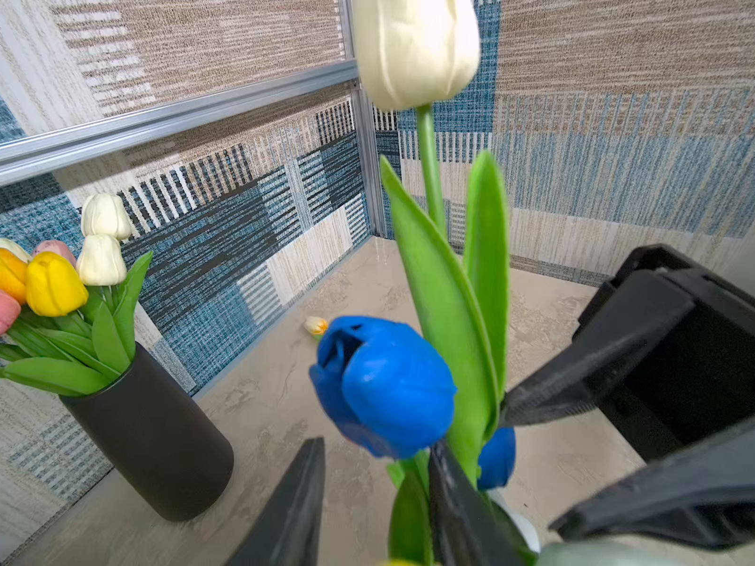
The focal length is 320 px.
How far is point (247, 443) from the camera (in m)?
0.456
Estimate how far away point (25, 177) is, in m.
0.305
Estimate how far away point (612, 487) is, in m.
0.086
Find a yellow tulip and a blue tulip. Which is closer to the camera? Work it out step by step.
Yellow tulip: at (55, 289), depth ≈ 23.7 cm
Blue tulip: at (382, 380), depth ≈ 7.2 cm
Depths: 7.2 < 23.7
Answer: blue tulip
